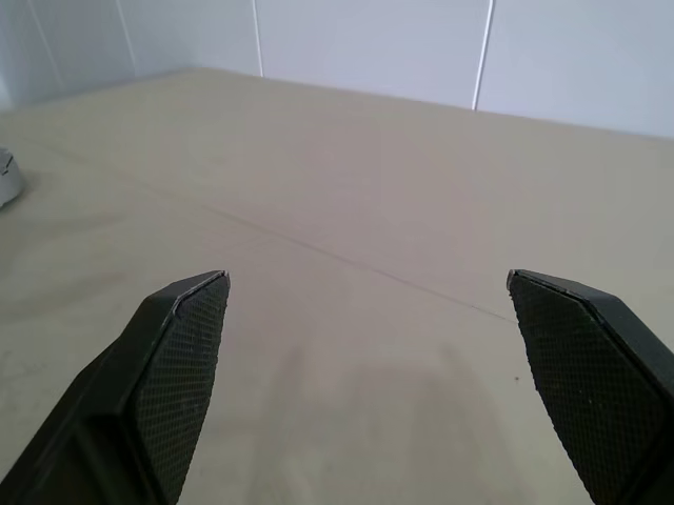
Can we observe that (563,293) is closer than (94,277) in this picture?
Yes

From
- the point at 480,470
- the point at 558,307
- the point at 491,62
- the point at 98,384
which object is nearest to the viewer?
the point at 98,384

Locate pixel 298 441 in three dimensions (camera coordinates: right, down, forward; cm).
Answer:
(-1.3, 7.7, 17.0)

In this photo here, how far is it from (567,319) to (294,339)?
152 mm

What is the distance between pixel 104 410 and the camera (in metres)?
0.056

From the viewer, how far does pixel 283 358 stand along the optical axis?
7.99 inches

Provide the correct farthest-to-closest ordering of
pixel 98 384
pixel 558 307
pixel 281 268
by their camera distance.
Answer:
1. pixel 281 268
2. pixel 558 307
3. pixel 98 384

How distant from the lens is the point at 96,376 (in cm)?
6.1

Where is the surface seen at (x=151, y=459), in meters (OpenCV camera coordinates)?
(-0.027, 0.031, 0.062)

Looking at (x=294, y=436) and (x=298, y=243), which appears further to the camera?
(x=298, y=243)

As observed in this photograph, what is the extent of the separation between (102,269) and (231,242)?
0.281 feet

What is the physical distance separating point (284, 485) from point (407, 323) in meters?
0.101

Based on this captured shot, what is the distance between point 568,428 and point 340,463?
10.6cm

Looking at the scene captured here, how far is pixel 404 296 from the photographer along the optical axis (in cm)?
24.0

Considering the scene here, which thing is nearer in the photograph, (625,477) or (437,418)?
(625,477)

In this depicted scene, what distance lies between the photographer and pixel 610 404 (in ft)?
0.218

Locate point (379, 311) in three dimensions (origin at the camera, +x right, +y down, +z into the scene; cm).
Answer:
(2.7, 3.2, 23.0)

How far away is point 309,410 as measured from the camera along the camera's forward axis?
180mm

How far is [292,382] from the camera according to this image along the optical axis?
0.192 meters

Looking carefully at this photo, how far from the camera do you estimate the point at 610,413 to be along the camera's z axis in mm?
66

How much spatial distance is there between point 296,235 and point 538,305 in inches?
8.77

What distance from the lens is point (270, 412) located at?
0.180 m
